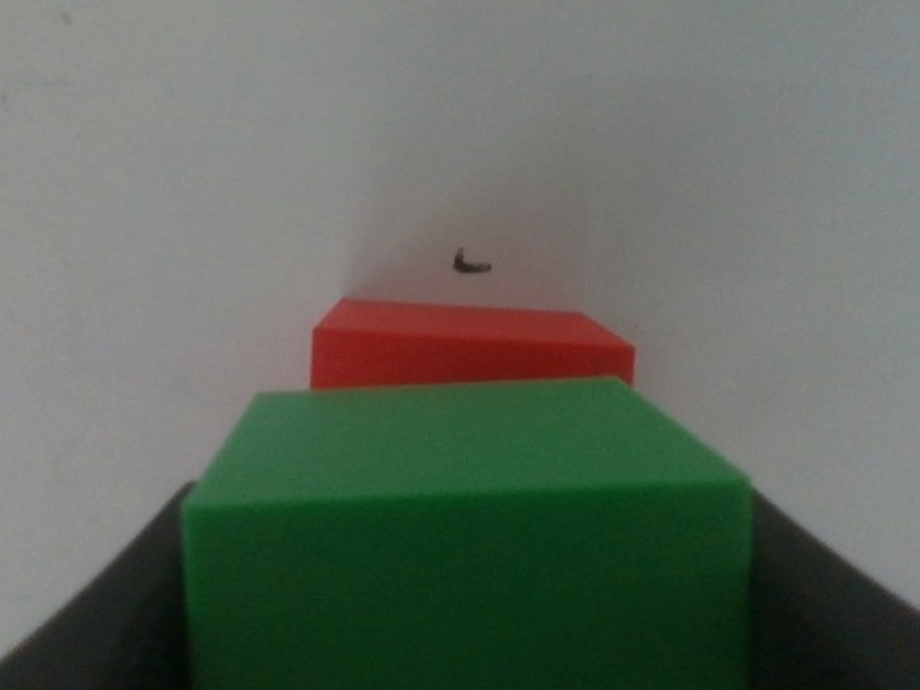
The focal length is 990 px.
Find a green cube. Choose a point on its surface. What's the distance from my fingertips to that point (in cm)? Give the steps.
Where the fingertips would meet: pixel (476, 539), depth ≈ 11.9 cm
Green cube: pixel (457, 536), depth ≈ 8.6 cm
Forward = object depth - fingertip depth = 8.6 - 11.9 = -3.3 cm
Right of the fingertips ≈ -0.3 cm
Down from the fingertips ≈ -0.8 cm
Straight-line distance = √(forward² + right² + down²) = √((-3.3)² + (-0.3)² + (-0.8)²) = 3.4 cm
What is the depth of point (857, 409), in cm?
19.7
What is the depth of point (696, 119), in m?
0.192
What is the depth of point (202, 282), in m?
0.193
